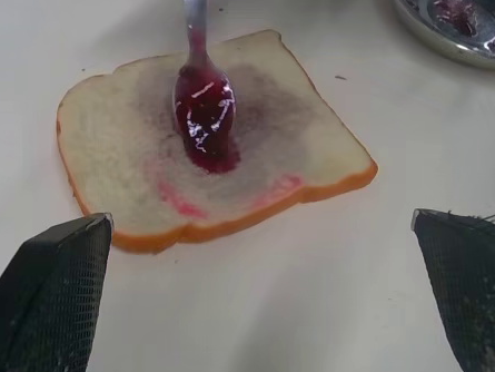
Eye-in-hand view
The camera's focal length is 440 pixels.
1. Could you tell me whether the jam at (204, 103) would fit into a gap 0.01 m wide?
no
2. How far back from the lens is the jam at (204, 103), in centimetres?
~19 cm
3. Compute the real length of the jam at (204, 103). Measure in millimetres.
~46 mm
